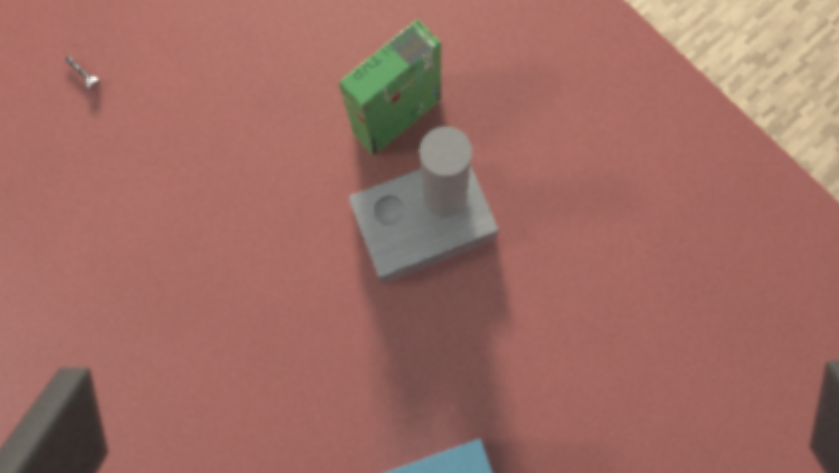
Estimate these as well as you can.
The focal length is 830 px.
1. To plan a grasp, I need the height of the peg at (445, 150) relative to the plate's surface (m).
About 0.06 m
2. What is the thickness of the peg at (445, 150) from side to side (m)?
About 0.02 m
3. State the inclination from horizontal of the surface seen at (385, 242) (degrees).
About 0 degrees
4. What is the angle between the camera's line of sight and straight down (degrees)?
About 14 degrees
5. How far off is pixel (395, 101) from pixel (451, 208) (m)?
About 0.06 m
